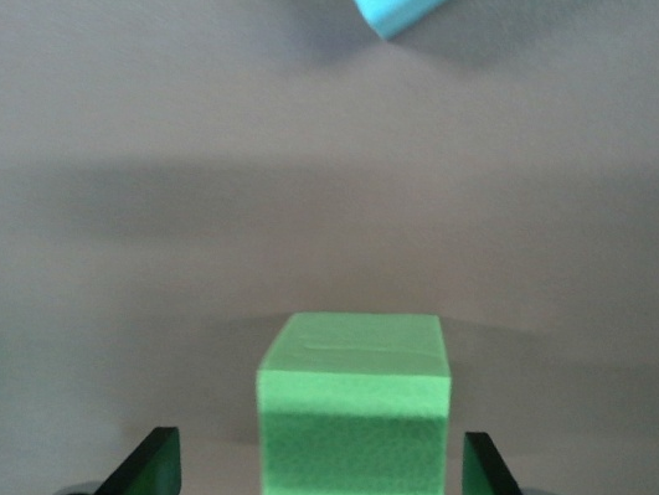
How far does point (299, 147) sit from point (231, 491), in millimeters? No need to be exact.

176mm.

How far would I have to move to get from point (127, 307) to point (232, 187) in a straight line, in millimeters? No need to be exact.

76mm.

Say which is nearer to the lens: point (232, 187) or point (394, 442).

Point (394, 442).

For this image, is the camera closer to point (231, 491) or not, when compared with point (341, 21)?

Nope.

100mm: is point (299, 147) farther than that from the camera?

Yep.

